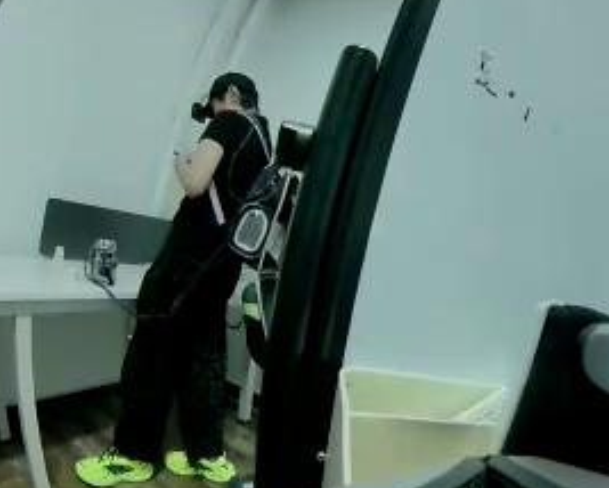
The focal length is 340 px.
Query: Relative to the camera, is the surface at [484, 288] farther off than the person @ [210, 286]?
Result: no
